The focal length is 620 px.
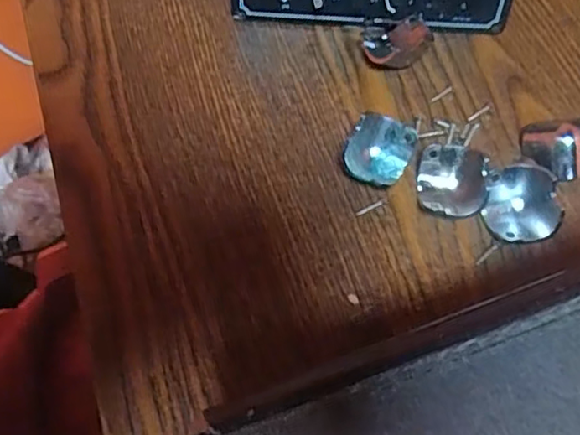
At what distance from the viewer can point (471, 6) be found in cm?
31.9

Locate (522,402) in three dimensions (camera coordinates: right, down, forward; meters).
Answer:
(0.062, 0.049, 0.168)

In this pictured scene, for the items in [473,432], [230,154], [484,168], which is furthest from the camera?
[230,154]

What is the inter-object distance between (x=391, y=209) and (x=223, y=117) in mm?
96

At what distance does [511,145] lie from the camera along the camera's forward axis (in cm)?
30.7

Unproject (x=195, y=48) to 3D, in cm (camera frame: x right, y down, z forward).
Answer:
(-5.1, -9.1, 32.9)

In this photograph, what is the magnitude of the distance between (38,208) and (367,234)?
2.026ft

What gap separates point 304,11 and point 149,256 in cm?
15.2

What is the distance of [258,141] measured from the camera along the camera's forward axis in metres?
0.31

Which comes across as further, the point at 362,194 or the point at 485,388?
the point at 362,194

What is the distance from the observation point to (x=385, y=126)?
29.1cm

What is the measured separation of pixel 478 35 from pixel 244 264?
0.587 feet

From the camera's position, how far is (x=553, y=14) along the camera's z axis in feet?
1.12

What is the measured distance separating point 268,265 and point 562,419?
0.466 feet

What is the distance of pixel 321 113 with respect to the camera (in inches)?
12.28

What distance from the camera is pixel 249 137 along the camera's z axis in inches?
12.08

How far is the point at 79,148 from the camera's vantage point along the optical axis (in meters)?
0.30

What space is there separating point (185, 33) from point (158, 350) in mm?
170

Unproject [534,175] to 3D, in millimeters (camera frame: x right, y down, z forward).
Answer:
(111, -19, 280)

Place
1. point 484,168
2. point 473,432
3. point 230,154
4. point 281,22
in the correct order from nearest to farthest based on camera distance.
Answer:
1. point 473,432
2. point 484,168
3. point 230,154
4. point 281,22

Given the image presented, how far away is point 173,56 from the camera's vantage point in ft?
1.07

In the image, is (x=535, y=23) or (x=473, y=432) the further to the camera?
(x=535, y=23)
